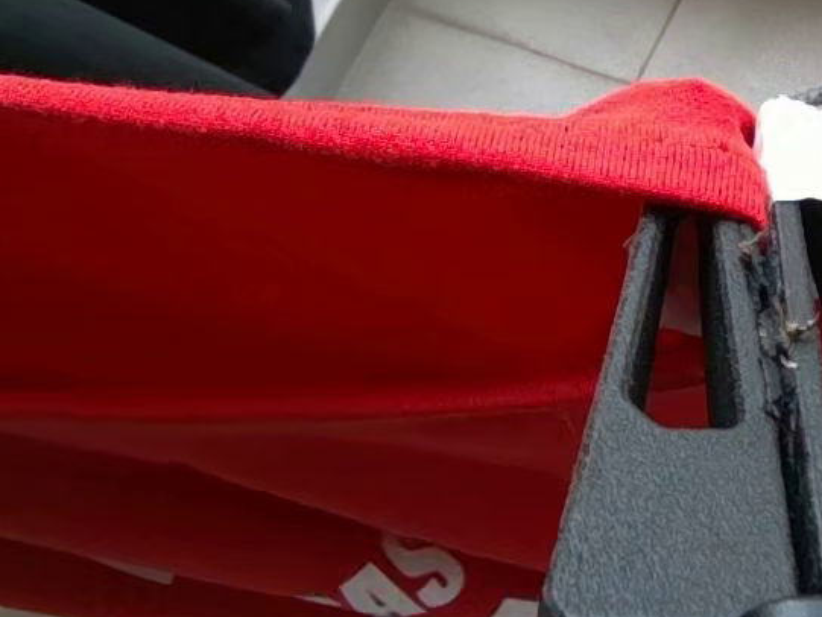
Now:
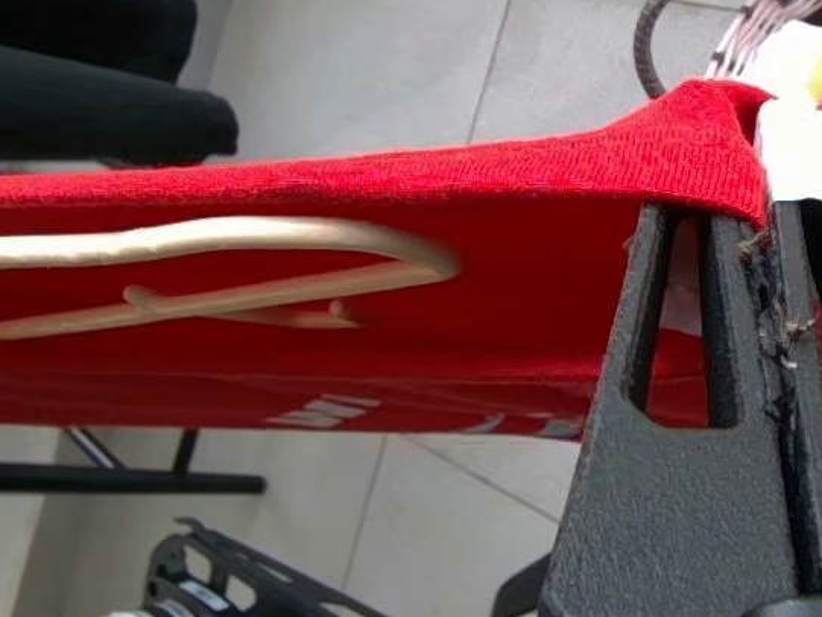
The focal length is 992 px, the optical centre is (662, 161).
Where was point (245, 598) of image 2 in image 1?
out of view
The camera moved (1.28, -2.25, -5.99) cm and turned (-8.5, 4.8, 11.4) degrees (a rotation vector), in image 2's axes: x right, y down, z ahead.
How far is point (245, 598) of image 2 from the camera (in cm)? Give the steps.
Same point in image 1: out of view, so can't triangulate
Depth ~ 67.3 cm
